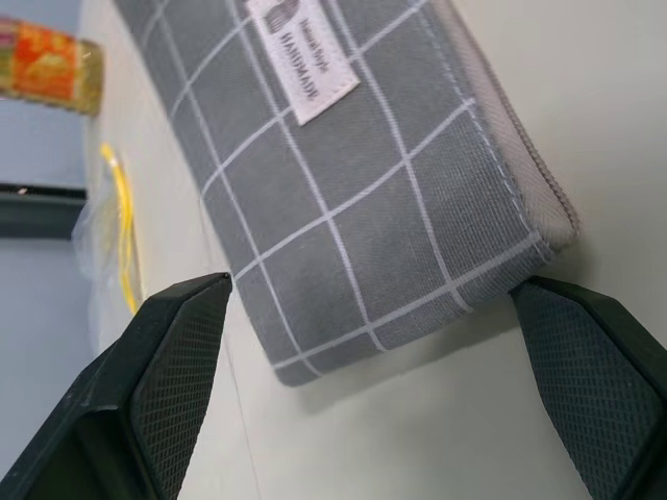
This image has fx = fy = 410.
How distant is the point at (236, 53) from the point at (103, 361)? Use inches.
I'd say 4.4 inches.

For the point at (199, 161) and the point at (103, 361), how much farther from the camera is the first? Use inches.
Just about 4.0 inches.

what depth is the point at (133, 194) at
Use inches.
Maybe 14.3 inches.

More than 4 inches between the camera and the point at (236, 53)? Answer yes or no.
yes

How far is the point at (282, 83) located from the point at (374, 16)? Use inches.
My estimate is 1.4 inches.

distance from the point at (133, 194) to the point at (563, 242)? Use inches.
Around 14.2 inches, point to point.

